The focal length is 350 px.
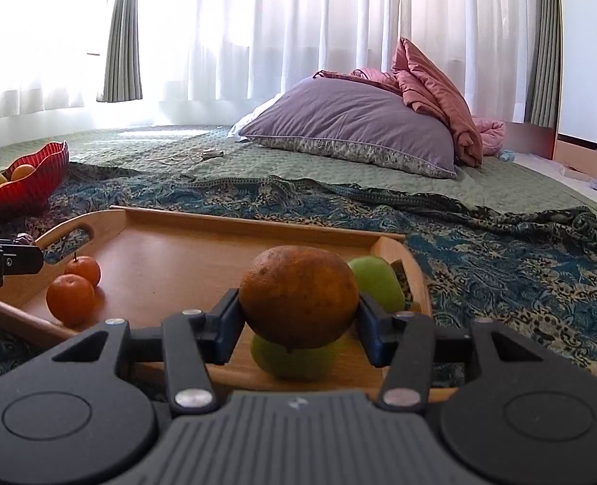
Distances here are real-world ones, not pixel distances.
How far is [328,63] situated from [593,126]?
124.6 cm

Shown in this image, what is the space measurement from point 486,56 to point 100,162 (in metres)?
1.704

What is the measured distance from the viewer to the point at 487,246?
0.441 meters

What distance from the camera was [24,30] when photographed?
37.31 inches

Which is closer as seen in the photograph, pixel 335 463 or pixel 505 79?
pixel 335 463

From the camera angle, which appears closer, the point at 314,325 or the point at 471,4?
the point at 314,325

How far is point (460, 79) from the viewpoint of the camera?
4.894 feet

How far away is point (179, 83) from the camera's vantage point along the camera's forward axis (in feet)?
5.397

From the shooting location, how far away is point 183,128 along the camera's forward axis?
1595 millimetres

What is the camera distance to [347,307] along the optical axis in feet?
0.394

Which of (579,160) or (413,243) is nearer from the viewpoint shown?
(413,243)

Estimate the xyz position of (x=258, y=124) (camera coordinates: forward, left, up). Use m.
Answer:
(1.105, 0.131, 0.380)

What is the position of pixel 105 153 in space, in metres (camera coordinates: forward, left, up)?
(0.967, 0.601, 0.263)

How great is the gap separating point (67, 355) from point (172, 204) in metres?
0.494

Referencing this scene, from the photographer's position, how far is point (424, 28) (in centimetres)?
141.7

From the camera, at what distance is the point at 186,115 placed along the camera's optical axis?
5.643 feet

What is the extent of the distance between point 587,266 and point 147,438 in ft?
1.728

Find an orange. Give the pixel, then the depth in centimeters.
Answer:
[299, 295], 11.6 centimeters
